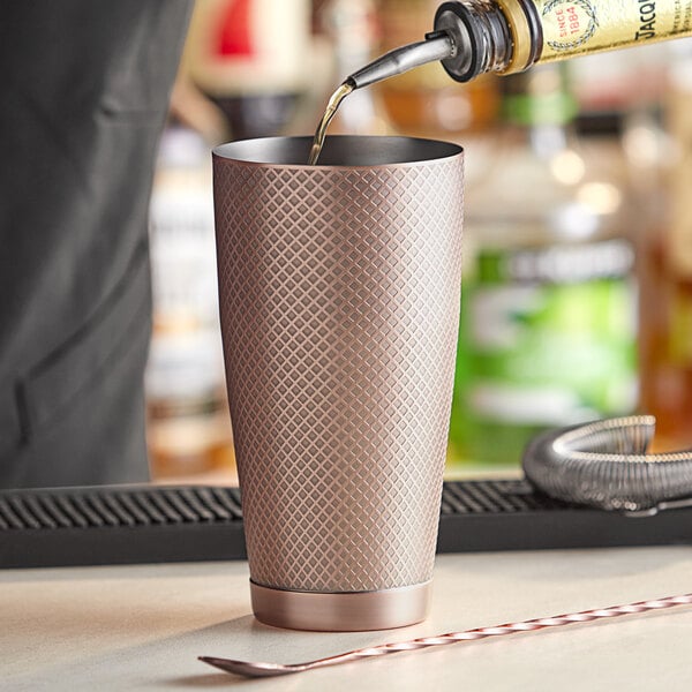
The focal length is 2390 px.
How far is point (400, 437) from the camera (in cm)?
80.4
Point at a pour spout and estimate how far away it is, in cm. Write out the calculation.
Pixel: (405, 59)
Edge pixels: (345, 82), (453, 39)
Size in the image = sqrt((453 - 345)**2 + (82 - 39)**2) = 116 px
True size ~ 3.9 cm
Depth = focal length * true size / size in the image = 2390 * 3.9 / 116 = 80.4 cm
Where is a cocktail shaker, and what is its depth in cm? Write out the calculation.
Pixel: (338, 368)
Edge pixels: (338, 140), (341, 627)
Size in the image = sqrt((341 - 338)**2 + (627 - 140)**2) = 487 px
True size ~ 16.4 cm
Depth = focal length * true size / size in the image = 2390 * 16.4 / 487 = 80.5 cm
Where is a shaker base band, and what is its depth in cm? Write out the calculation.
Pixel: (340, 607)
Edge pixels: (253, 609), (426, 607)
Size in the image = sqrt((426 - 253)**2 + (609 - 607)**2) = 173 px
True size ~ 6.0 cm
Depth = focal length * true size / size in the image = 2390 * 6.0 / 173 = 82.9 cm
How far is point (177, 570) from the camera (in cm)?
90.2
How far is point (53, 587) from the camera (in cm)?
88.3
